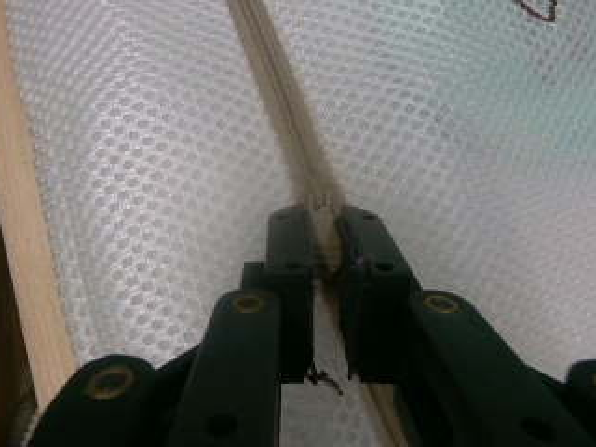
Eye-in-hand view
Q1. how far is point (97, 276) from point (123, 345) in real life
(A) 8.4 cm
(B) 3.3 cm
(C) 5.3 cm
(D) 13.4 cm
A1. (B)

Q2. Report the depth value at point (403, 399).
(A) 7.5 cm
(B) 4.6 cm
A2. (A)

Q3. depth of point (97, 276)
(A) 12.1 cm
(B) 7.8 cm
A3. (A)

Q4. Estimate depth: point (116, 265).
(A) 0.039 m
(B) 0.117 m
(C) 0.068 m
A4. (B)

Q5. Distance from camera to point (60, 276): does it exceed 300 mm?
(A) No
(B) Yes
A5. (A)

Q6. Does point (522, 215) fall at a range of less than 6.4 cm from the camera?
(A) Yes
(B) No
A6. (B)

